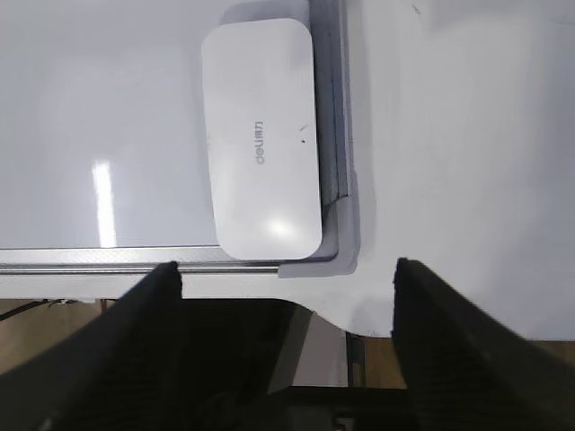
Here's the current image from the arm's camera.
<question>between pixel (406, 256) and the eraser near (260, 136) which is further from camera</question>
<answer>Pixel (406, 256).</answer>
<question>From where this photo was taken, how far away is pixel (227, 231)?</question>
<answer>24.9cm.</answer>
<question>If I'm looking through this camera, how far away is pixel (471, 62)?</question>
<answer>25.2cm.</answer>
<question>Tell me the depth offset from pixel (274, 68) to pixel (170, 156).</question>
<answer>5.0cm.</answer>
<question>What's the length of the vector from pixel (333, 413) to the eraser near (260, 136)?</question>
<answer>19.0cm.</answer>
